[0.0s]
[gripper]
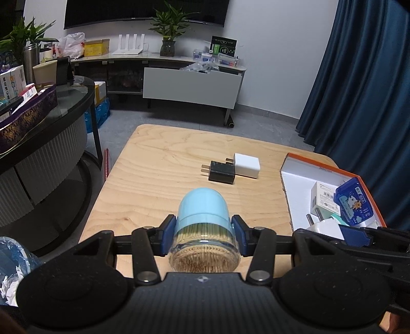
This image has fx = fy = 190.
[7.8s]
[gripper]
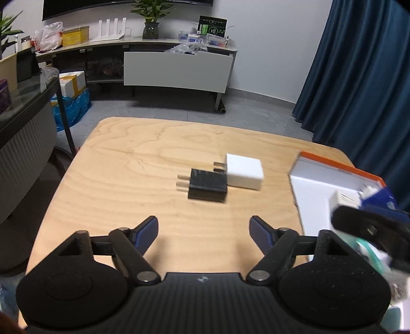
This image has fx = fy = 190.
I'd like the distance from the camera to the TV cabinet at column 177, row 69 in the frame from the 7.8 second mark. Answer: 90.3 centimetres
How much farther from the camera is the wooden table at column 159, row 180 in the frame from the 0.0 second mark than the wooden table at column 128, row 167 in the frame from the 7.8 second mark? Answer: 6.9 centimetres
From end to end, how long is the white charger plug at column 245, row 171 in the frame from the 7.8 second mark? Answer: 6.7 centimetres
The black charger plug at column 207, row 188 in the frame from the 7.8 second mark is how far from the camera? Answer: 21.3 centimetres
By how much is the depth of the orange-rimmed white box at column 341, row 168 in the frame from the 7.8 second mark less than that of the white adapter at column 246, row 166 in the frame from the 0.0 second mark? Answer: 7.8 centimetres
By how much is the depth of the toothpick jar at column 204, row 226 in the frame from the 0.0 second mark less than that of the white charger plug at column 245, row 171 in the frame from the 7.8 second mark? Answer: 11.7 centimetres
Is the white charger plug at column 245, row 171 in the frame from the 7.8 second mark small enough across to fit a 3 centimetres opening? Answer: No
